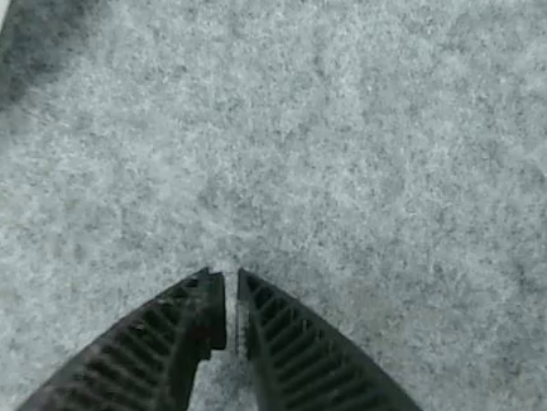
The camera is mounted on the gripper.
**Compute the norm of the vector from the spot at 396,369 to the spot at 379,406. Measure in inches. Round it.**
2 in.

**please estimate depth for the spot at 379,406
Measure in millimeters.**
88 mm.

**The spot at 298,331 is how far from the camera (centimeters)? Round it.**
11 cm.

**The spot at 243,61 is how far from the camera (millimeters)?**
139 mm.

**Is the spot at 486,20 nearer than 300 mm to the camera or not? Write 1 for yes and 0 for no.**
1

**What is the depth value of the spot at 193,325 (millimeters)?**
109 mm.

